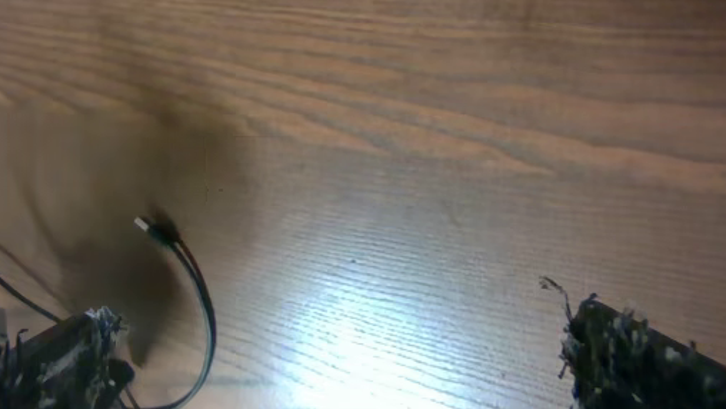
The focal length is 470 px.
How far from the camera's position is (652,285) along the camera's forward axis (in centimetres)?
27.8

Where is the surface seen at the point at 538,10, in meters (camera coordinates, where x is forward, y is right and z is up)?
(0.280, 0.103, 0.115)

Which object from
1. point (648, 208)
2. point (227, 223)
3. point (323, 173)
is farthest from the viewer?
point (227, 223)

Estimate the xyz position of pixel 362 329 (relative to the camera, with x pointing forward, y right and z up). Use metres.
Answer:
(0.324, -0.001, -0.086)

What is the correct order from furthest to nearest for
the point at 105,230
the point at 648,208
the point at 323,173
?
the point at 105,230, the point at 323,173, the point at 648,208

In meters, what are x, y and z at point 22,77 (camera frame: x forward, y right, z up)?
(0.386, -0.307, 0.114)

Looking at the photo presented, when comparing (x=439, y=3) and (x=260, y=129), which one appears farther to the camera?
(x=260, y=129)

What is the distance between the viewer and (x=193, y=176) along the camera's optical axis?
0.348 metres

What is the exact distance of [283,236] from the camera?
0.333 m

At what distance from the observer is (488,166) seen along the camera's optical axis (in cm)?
29.4

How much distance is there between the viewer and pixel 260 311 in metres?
0.343

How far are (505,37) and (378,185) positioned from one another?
12.0cm

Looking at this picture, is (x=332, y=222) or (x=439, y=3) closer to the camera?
(x=439, y=3)

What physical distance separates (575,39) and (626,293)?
15.0 cm

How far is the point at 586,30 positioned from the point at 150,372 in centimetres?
40.0

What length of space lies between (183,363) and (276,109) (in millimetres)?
216

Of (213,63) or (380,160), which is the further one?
(213,63)

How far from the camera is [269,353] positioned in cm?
34.4

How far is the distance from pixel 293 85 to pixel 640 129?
215 mm

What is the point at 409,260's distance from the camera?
0.311 metres

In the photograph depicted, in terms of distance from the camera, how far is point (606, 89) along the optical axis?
0.275 meters

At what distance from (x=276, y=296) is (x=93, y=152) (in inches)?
7.90

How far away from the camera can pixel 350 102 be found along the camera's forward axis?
1.026ft
